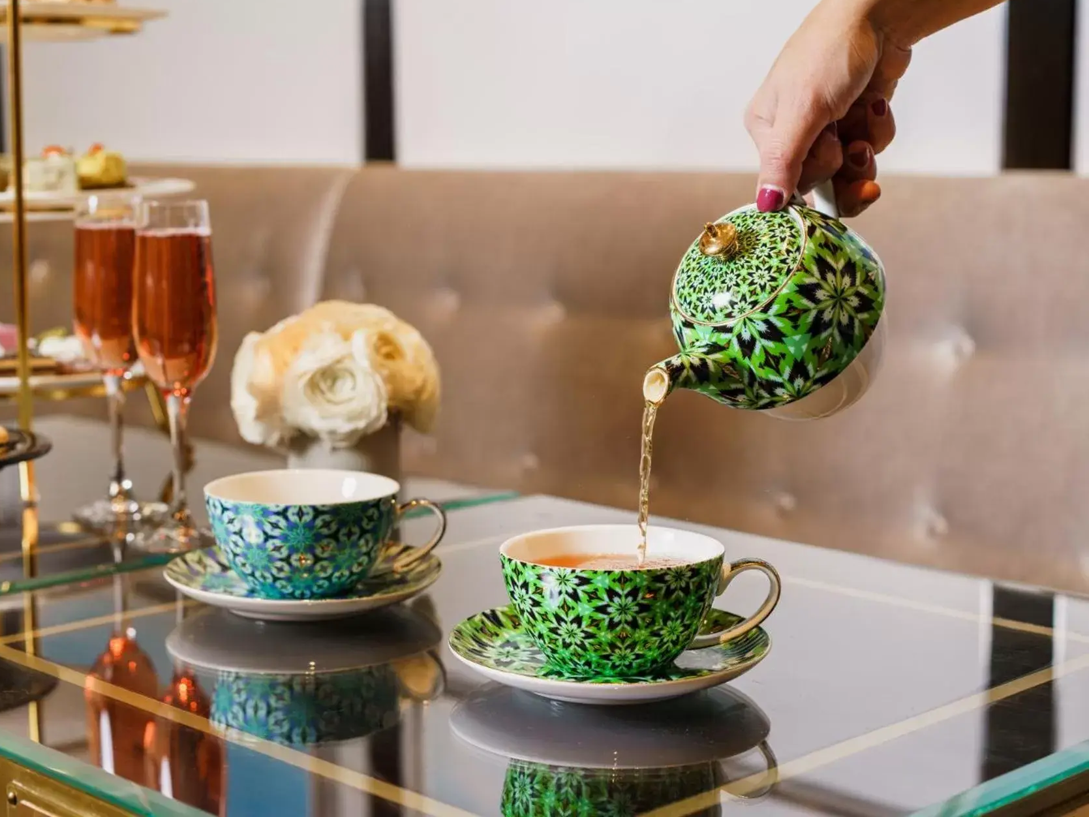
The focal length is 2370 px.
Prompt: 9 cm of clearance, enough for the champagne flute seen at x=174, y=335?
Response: Yes.

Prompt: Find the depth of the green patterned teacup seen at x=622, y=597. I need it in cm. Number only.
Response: 108.6

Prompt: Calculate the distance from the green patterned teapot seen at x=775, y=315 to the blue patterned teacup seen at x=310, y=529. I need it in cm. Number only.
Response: 26.9

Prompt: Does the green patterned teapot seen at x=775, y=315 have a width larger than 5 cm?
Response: Yes.

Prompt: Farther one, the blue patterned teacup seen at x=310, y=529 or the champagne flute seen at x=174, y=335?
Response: champagne flute

